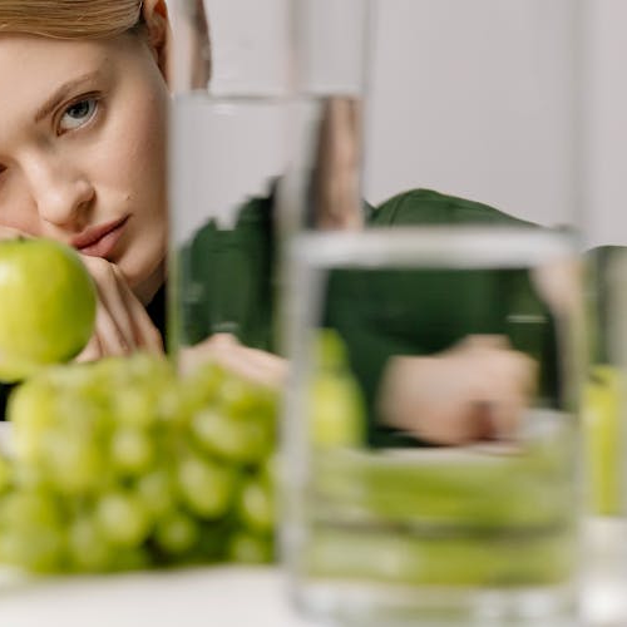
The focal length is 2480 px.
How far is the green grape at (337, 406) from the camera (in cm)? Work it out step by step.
Endpoints: (336, 375), (336, 448)
Actual span ≈ 2.0 cm
Span in the image = 448 - 375 = 73 px
Distance from the camera = focal length × actual span / span in the image = 2480 × 2.0 / 73 = 67.9 cm
